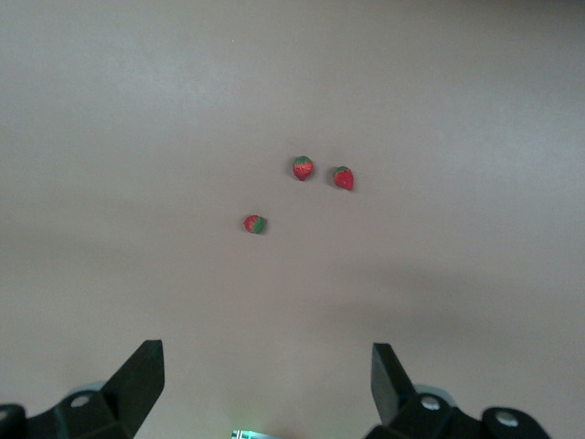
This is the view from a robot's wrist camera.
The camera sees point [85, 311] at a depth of 63.1 cm.
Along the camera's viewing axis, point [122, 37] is 54.5 cm out.
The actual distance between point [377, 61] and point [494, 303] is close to 45.6 cm.
